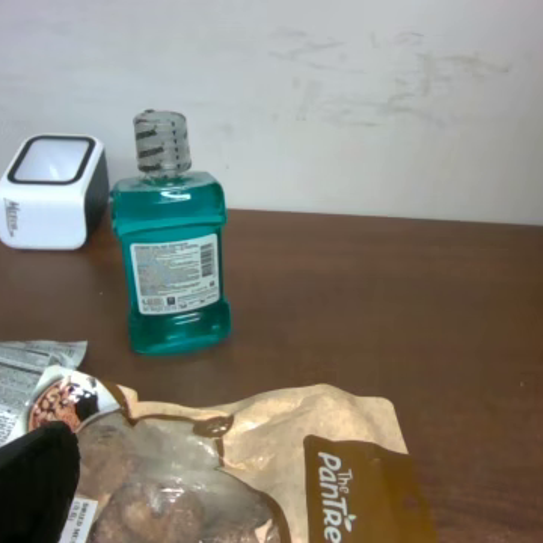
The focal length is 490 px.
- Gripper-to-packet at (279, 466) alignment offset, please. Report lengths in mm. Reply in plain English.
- 17 millimetres left and 123 millimetres down, roughly.
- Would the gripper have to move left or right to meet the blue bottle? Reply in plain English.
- My answer: left.
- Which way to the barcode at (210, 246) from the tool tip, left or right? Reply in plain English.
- My answer: left.
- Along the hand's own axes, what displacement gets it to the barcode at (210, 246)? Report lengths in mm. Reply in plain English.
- Move 73 millimetres left, 57 millimetres down and 249 millimetres forward.
